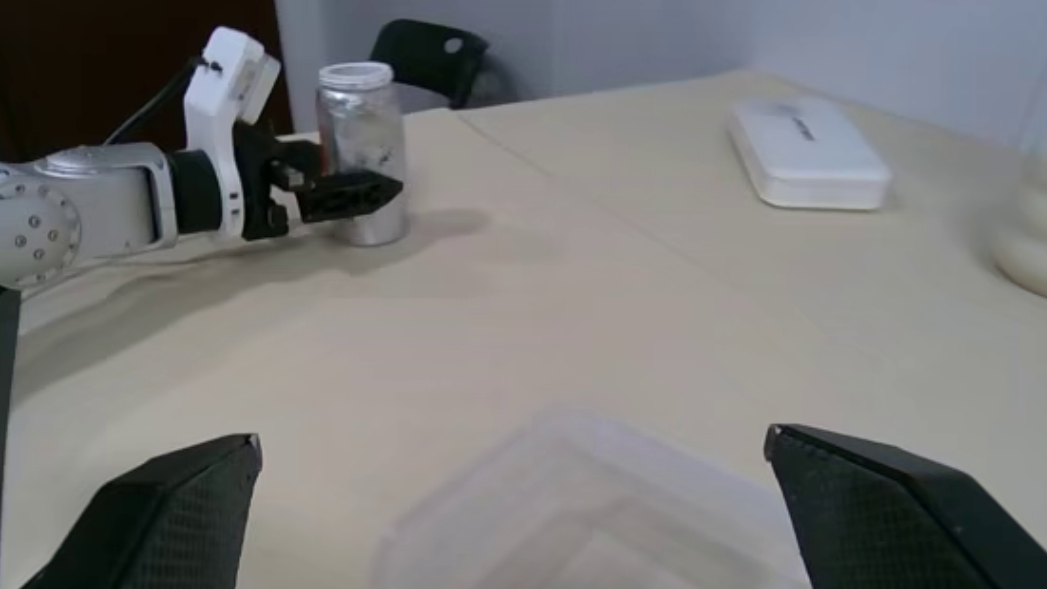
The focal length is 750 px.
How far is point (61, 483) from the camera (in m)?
0.319
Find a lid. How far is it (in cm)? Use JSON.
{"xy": [346, 76], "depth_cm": 44.5}
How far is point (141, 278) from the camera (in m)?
0.470
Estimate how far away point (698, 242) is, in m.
0.497
